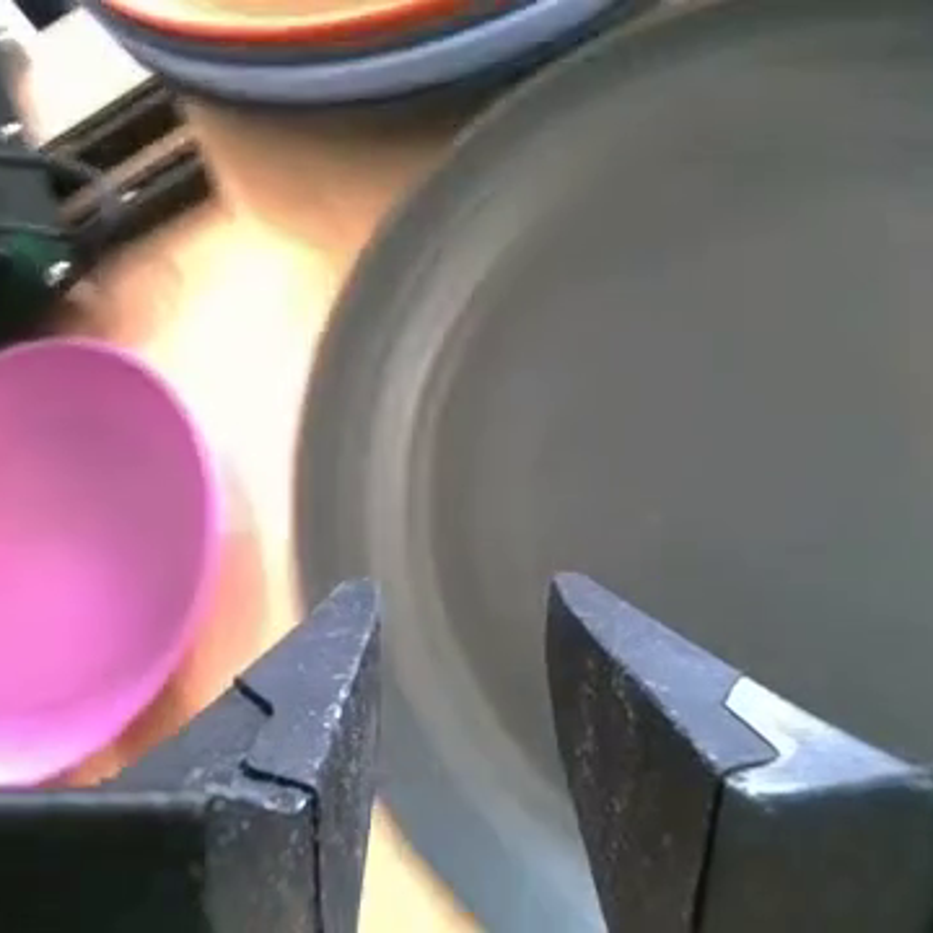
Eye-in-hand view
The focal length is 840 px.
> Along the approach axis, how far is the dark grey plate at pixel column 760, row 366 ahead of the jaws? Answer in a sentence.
To be level with the dark grey plate at pixel column 760, row 366, the gripper must still advance 0.063 m.
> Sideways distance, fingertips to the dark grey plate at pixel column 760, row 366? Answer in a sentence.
In the left-right direction, the dark grey plate at pixel column 760, row 366 is displaced from the claw by 0.062 m right.
